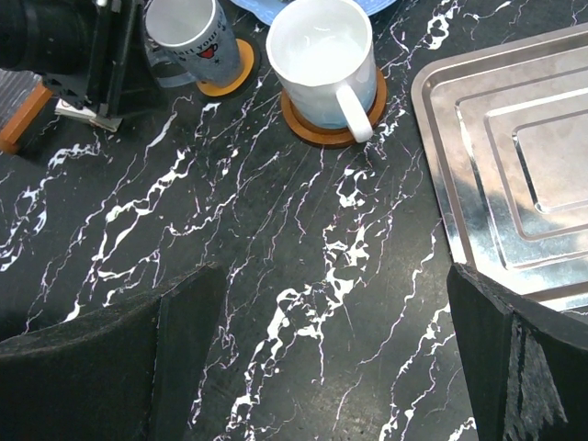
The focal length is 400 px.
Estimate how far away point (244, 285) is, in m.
0.39
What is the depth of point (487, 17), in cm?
41.4
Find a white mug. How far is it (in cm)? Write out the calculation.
Pixel: (186, 27)
Opposite edges: (156, 43), (236, 41)
Apparent size = √((236 − 156)² + (43 − 41)²) = 80 px
Physical size ≈ 7.3 cm
Distance from the camera = focal length × physical size ÷ apparent size = 400 × 7.3 ÷ 80 = 36.5 cm
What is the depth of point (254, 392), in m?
0.36
